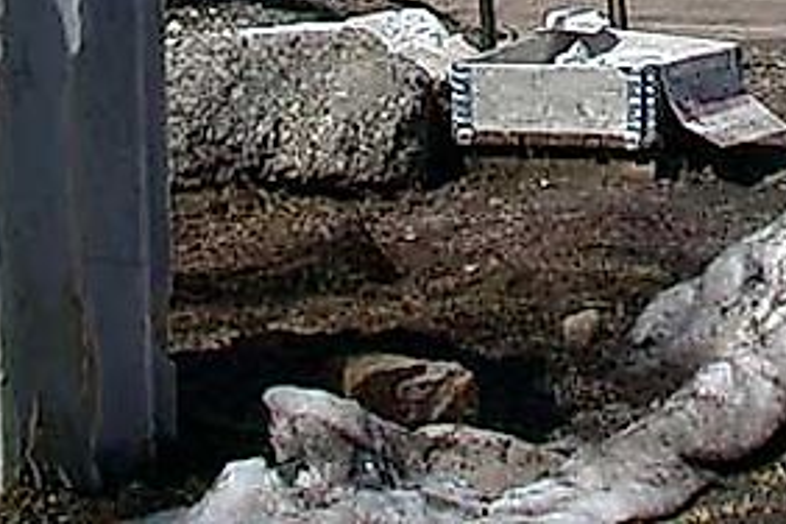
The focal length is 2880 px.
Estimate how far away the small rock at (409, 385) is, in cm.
499.6
